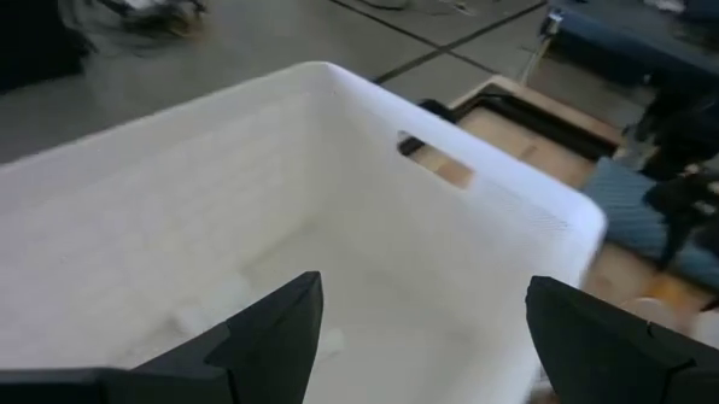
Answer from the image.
Right or left: which way to slide the gripper toward the white bin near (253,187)? Answer: left
How far should I advance the hand so its fingertips are level with the white bin? In mm, please. A rough figure will do. Digits only. Answer: 268
